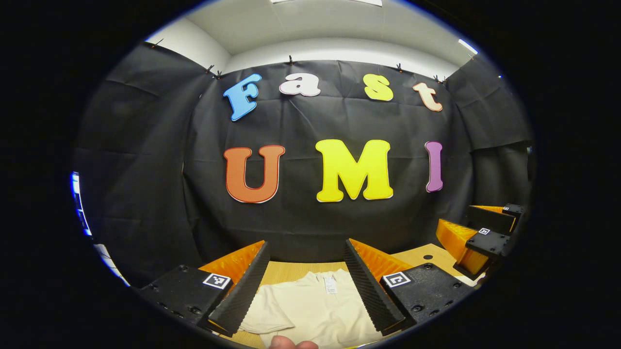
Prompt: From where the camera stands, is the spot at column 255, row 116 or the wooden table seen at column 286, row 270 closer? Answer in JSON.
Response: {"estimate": "wooden table seen at column 286, row 270"}

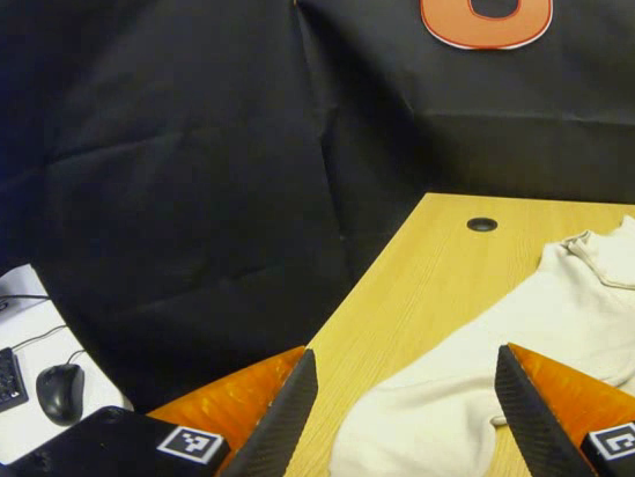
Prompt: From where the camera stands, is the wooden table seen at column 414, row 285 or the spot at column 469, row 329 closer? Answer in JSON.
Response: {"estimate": "spot at column 469, row 329"}

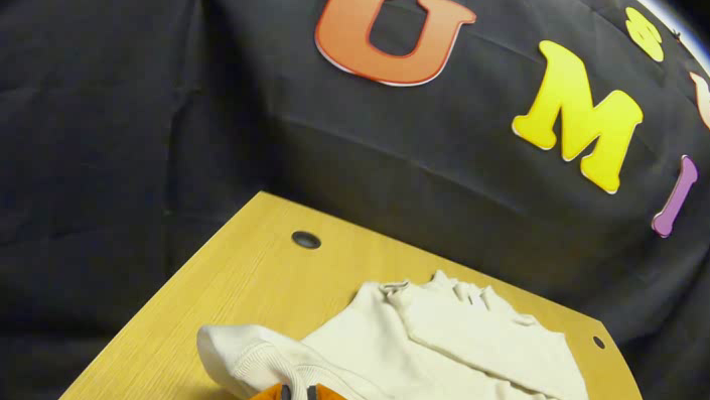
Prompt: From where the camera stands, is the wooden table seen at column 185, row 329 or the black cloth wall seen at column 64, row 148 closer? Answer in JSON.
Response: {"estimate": "wooden table"}

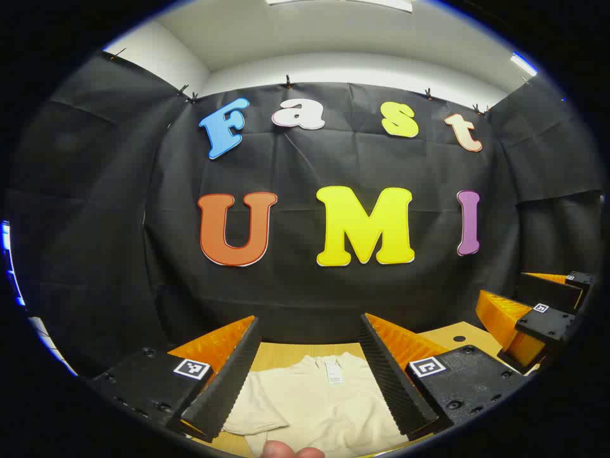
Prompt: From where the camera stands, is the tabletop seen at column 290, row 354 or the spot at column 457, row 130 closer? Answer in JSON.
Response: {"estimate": "tabletop seen at column 290, row 354"}

